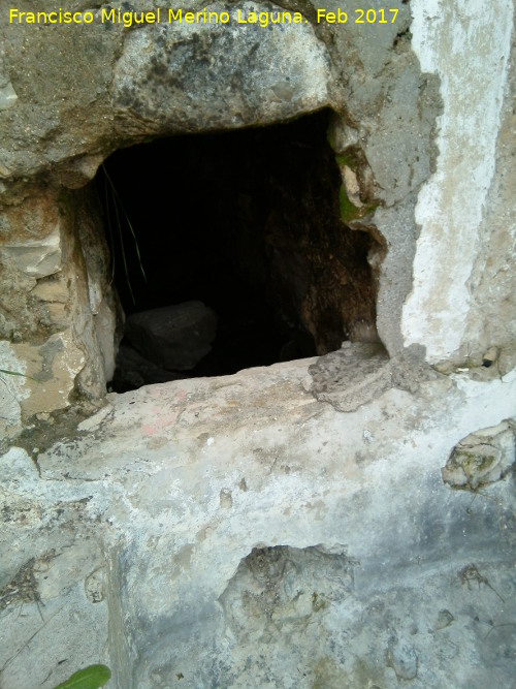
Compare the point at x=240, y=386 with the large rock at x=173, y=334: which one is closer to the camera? The point at x=240, y=386, it seems.
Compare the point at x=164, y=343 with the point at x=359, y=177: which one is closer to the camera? The point at x=359, y=177, it seems.
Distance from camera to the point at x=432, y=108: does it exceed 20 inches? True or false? true
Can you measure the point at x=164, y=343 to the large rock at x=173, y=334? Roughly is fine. Roughly 1 inch in a straight line.
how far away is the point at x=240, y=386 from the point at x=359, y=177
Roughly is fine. Looks like 12 inches.
